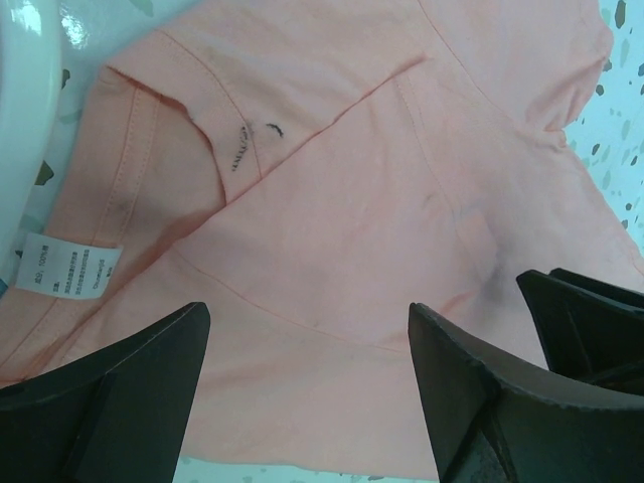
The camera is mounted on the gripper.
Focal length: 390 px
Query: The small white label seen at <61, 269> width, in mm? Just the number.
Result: 24
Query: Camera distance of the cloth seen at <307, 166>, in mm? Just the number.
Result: 215
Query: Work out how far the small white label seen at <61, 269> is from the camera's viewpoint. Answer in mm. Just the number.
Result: 163
